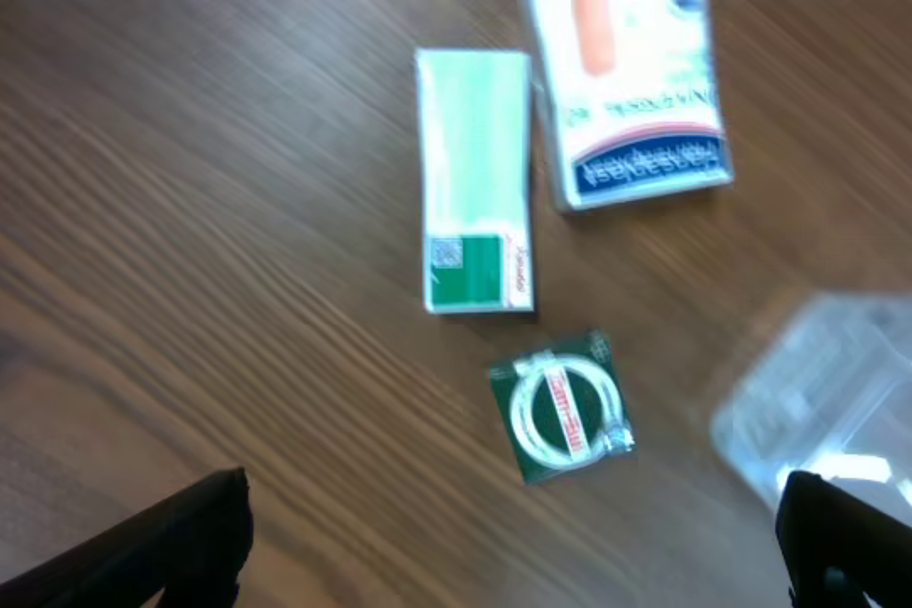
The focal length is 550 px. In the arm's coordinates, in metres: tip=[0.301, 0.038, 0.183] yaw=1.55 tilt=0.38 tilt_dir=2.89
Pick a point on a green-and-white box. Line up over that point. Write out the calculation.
Green-and-white box: at (473, 81)
Where the gripper would land: (483, 336)
Gap right in the image ≈ -0.007 m
Gap up in the image ≈ 0.122 m
Image right, in the arm's axes = (cos(yaw), sin(yaw)) = (cos(1.55), sin(1.55)) = (0.021, 1.000)
Image up, in the arm's axes = (-sin(yaw), cos(yaw)) = (-1.000, 0.021)
Move = gap right × image right + gap up × image up = -0.007 × (0.021, 1.000) + 0.122 × (-1.000, 0.021) = (-0.122, -0.004) m
New position = tip + move = (0.301, 0.038) + (-0.122, -0.004) = (0.179, 0.034) m
Distance to move = √((-0.122)² + (-0.004)²) = 0.122 m
Lined up before the move (within 0.02 m)? 0.122 ≥ 0.02, so no
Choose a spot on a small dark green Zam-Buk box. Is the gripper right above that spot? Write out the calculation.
Small dark green Zam-Buk box: at (556, 385)
Where the gripper would land: (483, 336)
Gap right in the image ≈ 0.035 m
Gap up in the image ≈ -0.021 m
Image right, in the arm's axes = (cos(yaw), sin(yaw)) = (cos(1.55), sin(1.55)) = (0.021, 1.000)
Image up, in the arm's axes = (-sin(yaw), cos(yaw)) = (-1.000, 0.021)
Move = gap right × image right + gap up × image up = 0.035 × (0.021, 1.000) + (-0.021) × (-1.000, 0.021) = (0.022, 0.035) m
New position = tip + move = (0.301, 0.038) + (0.022, 0.035) = (0.323, 0.073) m
Distance to move = √(0.022² + 0.035²) = 0.041 m
Lined up (within 0.02 m)? 0.041 ≥ 0.02, so no
